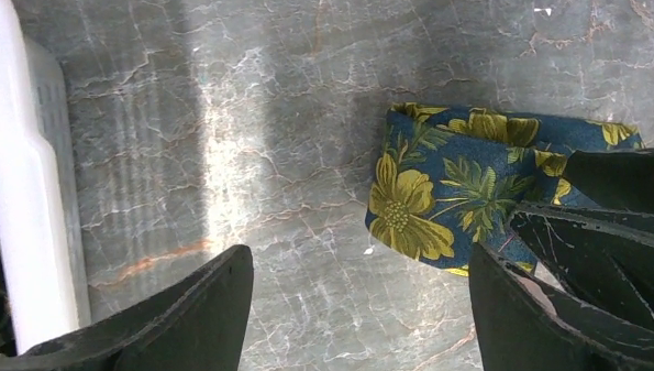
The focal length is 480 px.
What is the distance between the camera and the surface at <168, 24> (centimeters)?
22.4 cm
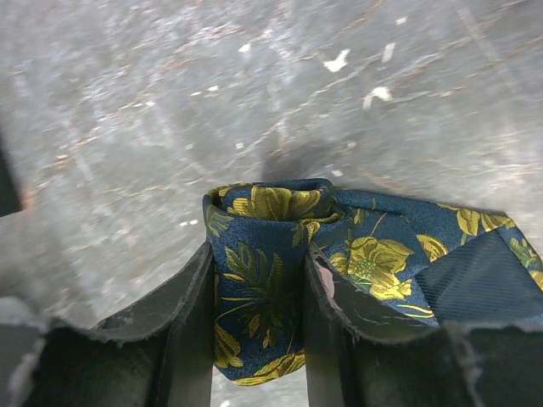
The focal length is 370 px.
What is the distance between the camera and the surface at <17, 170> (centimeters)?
25.3 cm
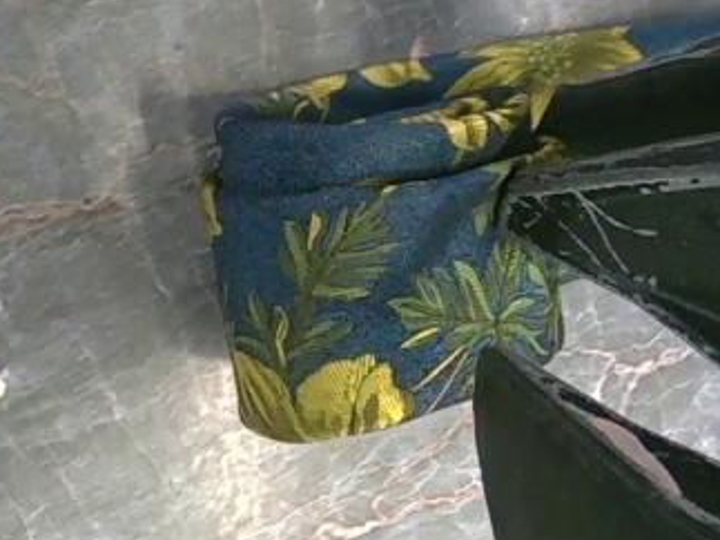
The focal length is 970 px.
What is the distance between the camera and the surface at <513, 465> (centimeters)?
13.1 cm
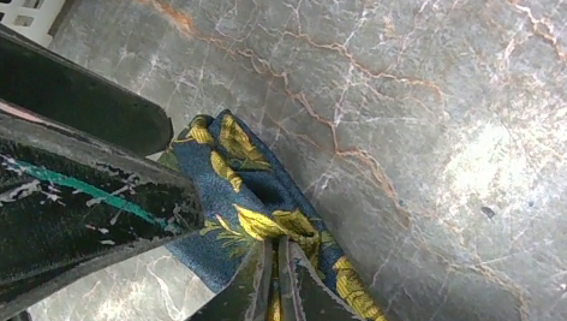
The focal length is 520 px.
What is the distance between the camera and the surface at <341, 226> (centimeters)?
15.2 cm
